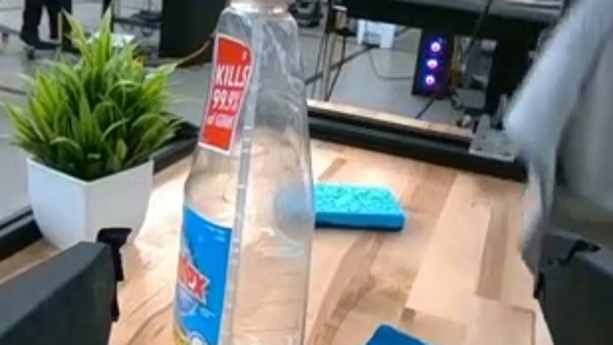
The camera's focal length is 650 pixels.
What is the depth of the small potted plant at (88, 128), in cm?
44.8
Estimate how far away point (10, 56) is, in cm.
439.4
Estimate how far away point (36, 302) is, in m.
0.078
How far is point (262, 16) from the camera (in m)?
0.267
